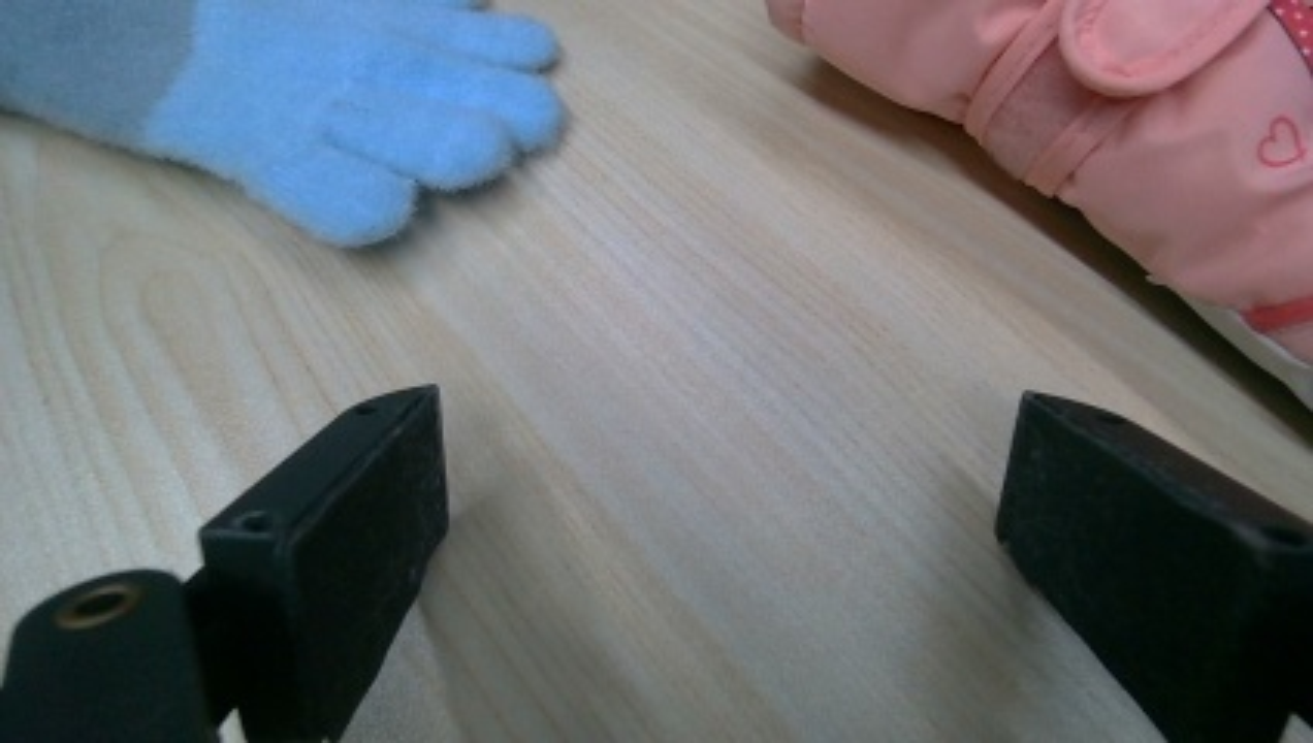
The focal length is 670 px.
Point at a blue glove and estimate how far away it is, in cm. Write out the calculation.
Position in the image: (332, 106)
Opposite edges: (54, 123), (558, 123)
Size in the image = 558 - 54 = 504 px
Actual size: about 10.3 cm
Depth = focal length * actual size / size in the image = 670 * 10.3 / 504 = 13.7 cm
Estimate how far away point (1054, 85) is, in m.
0.11
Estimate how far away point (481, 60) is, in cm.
14.5
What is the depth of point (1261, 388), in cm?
11.1
